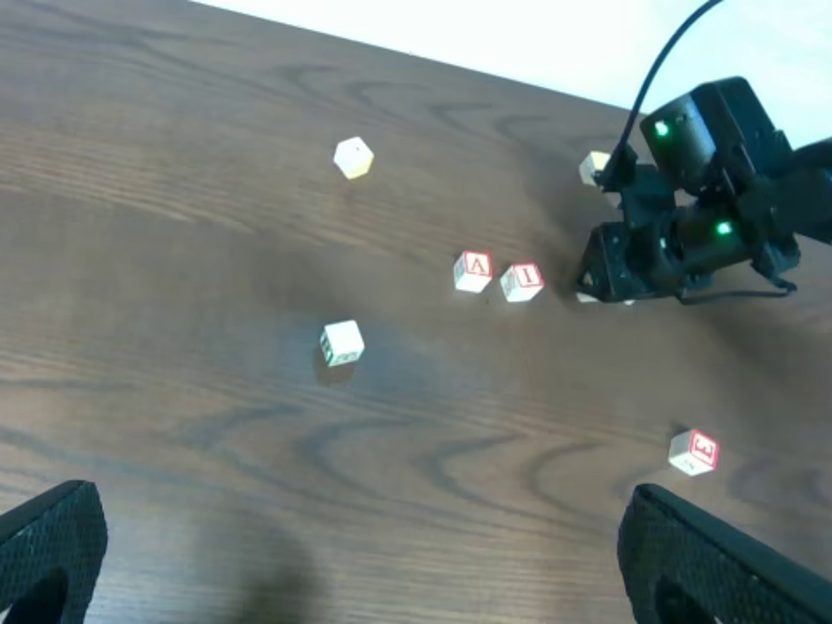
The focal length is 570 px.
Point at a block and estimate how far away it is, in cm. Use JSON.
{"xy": [694, 449], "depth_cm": 54.7}
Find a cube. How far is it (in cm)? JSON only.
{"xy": [351, 155], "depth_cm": 62.1}
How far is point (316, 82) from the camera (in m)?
0.706
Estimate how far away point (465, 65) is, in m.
0.802
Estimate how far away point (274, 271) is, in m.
0.564
